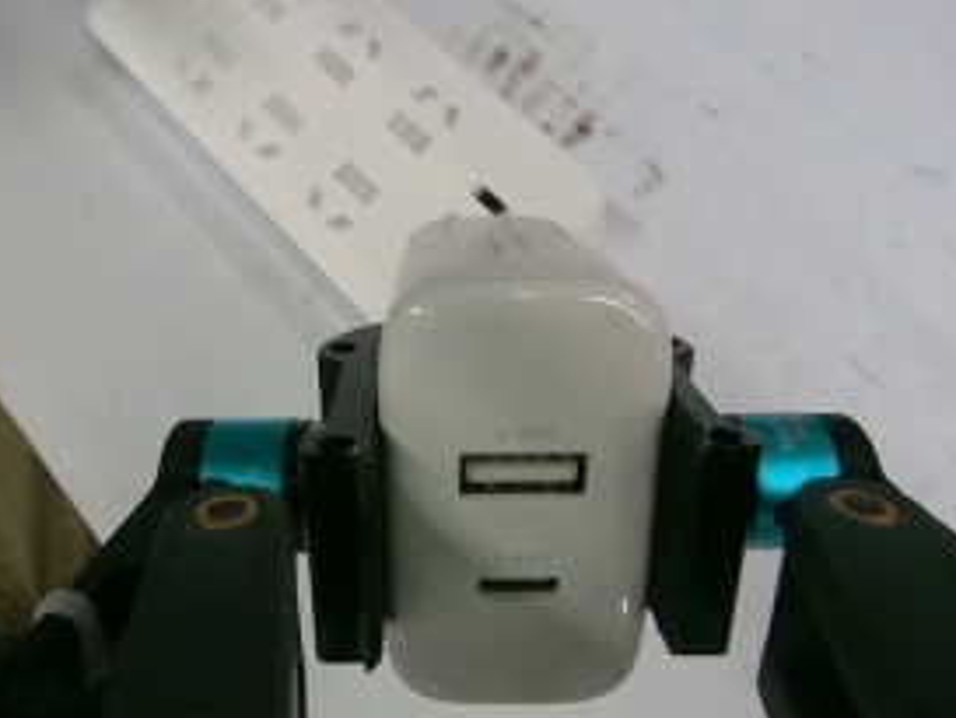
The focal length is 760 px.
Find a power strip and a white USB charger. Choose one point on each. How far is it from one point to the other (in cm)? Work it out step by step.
Power strip: pixel (330, 127), depth ≈ 27.2 cm
White USB charger: pixel (520, 548), depth ≈ 9.1 cm
Gap in the image plane ≈ 12.0 cm
Depth gap = 27.2 - 9.1 = 18.1 cm
Straight-line distance = √(gap in the image plane² + depth gap²) = √(12.0² + 18.1²) = 21.7 cm
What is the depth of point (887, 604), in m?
0.061
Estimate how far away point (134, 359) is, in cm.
30.1
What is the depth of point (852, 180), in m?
0.258
